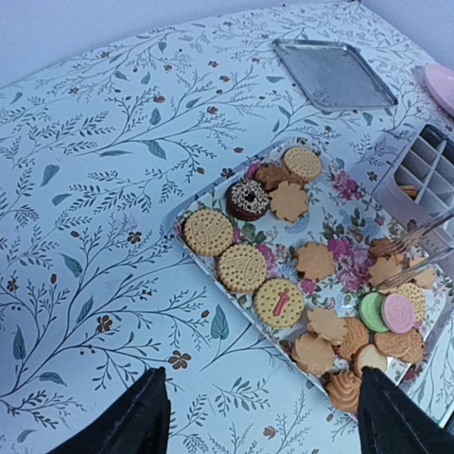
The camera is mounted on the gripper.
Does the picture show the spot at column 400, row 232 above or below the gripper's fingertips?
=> above
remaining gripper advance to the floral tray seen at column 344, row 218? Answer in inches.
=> 10.9 inches
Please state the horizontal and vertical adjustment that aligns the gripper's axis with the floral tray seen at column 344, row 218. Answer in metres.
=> 0.095 metres right, 0.068 metres down
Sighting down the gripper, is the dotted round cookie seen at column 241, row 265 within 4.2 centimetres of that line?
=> no
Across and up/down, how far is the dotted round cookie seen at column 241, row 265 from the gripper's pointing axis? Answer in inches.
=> 0.8 inches left, 3.1 inches down
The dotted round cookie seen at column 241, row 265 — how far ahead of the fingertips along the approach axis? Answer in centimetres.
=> 19.4 centimetres
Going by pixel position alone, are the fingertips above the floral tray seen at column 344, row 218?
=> no
